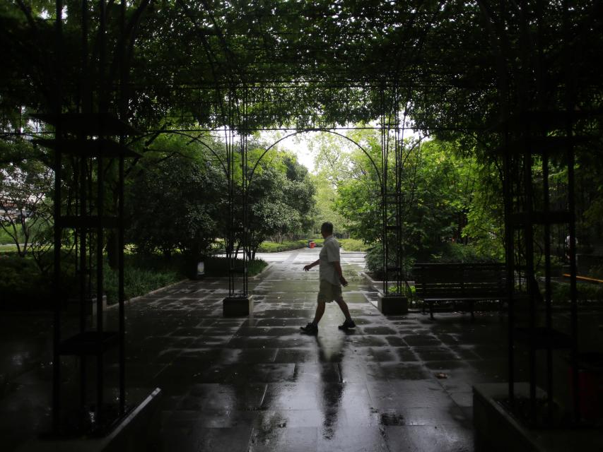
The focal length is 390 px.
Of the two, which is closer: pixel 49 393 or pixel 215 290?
pixel 49 393

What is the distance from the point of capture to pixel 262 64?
7615 mm

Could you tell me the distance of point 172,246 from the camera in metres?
14.3

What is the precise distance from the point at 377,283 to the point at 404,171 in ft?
12.9

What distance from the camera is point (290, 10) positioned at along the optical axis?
227 inches

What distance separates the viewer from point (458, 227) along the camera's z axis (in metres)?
13.9

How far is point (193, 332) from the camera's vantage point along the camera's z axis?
629 cm

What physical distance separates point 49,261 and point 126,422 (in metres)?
7.13

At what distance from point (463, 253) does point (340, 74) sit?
7.83 meters

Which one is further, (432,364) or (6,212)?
(6,212)

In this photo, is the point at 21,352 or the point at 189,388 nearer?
the point at 189,388

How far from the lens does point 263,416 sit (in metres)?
3.38

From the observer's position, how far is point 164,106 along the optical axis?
8545 millimetres

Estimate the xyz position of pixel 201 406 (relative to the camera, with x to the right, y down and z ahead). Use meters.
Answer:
(-0.90, 1.64, 3.60)

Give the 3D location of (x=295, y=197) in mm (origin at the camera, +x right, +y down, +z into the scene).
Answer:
(-321, -1669, 22887)

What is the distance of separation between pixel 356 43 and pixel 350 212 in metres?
8.01

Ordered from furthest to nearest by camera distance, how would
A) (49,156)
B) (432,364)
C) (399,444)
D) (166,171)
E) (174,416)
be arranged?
(166,171) → (49,156) → (432,364) → (174,416) → (399,444)

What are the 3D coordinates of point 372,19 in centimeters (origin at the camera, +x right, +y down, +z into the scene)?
(107, -311, 587)

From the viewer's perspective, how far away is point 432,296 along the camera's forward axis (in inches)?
279

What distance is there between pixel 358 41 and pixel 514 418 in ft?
19.4

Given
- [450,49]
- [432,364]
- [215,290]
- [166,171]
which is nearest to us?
[432,364]

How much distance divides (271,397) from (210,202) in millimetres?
11452

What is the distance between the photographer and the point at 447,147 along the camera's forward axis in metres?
9.27
